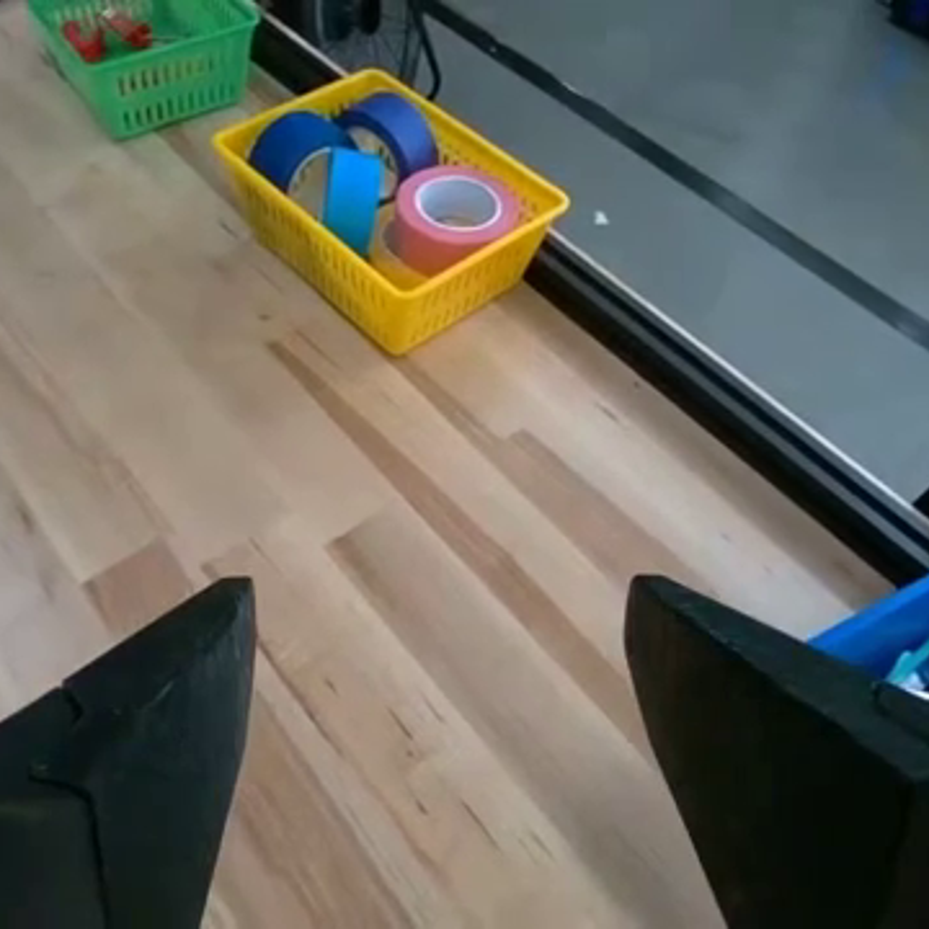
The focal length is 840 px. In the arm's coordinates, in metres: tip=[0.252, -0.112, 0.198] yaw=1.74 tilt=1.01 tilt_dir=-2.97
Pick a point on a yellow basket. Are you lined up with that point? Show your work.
Yellow basket: pixel (401, 318)
Spot straight below the gripper: (411, 904)
Error right in the picture ~ -0.001 m
Error up in the picture ~ 0.234 m
Picture right, in the arm's axes = (cos(yaw), sin(yaw)) = (cos(1.74), sin(1.74)) = (-0.168, 0.986)
Picture up, in the arm's axes = (-sin(yaw), cos(yaw)) = (-0.986, -0.168)
Move = error right * picture right + error up * picture up = -0.001 * (-0.168, 0.986) + 0.234 * (-0.986, -0.168) = (-0.231, -0.040) m
New position = tip + move = (0.252, -0.112) + (-0.231, -0.040) = (0.021, -0.152) m
Distance to move = sqrt((-0.231)**2 + (-0.040)**2) = 0.234 m
Lined up (within 0.02 m)? 0.234 >= 0.02, so no
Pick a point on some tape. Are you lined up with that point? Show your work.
Tape: pixel (452, 207)
Spot straight below the gripper: (411, 904)
Error right in the picture ~ 0.027 m
Error up in the picture ~ 0.305 m
Picture right, in the arm's axes = (cos(yaw), sin(yaw)) = (cos(1.74), sin(1.74)) = (-0.168, 0.986)
Picture up, in the arm's axes = (-sin(yaw), cos(yaw)) = (-0.986, -0.168)
Move = error right * picture right + error up * picture up = 0.027 * (-0.168, 0.986) + 0.305 * (-0.986, -0.168) = (-0.305, -0.025) m
New position = tip + move = (0.252, -0.112) + (-0.305, -0.025) = (-0.053, -0.137) m
Distance to move = sqrt((-0.305)**2 + (-0.025)**2) = 0.306 m
Lined up (within 0.02 m)? 0.306 >= 0.02, so no
